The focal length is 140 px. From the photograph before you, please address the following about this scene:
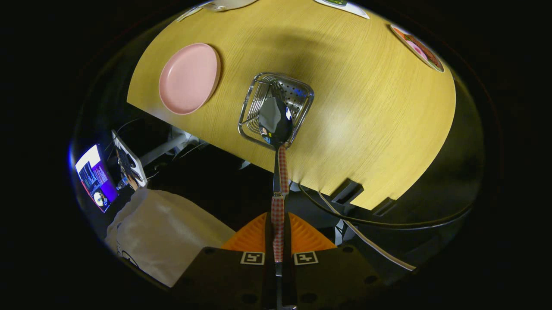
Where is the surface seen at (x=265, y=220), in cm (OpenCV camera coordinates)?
(-1.2, 6.4, 11.9)

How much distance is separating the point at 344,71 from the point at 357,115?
0.10m

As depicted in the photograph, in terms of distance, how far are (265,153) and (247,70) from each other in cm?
20.4

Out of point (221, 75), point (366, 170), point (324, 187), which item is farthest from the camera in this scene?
point (324, 187)

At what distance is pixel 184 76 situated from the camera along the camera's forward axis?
0.22 m

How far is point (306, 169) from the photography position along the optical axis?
12.03 inches

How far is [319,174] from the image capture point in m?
0.31

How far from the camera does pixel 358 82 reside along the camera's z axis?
190 mm

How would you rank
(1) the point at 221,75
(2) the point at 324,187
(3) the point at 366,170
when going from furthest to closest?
(2) the point at 324,187 > (3) the point at 366,170 > (1) the point at 221,75

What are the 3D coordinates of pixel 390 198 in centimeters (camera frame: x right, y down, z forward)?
(33.9, 13.3, 31.7)

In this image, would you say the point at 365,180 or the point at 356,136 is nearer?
the point at 356,136

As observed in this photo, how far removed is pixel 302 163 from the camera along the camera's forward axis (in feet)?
0.98

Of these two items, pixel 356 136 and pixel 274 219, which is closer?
pixel 274 219

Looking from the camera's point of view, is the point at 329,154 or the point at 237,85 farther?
the point at 329,154

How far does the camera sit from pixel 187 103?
0.26m

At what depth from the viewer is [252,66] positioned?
206 mm

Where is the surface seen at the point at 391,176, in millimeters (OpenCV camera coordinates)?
(292, 48, 280)

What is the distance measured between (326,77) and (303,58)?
0.189 feet

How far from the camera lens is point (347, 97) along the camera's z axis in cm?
21.2

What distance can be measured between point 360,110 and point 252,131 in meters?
0.22

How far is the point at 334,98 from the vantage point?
8.62 inches

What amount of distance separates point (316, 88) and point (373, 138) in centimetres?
16.1

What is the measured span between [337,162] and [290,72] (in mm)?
228
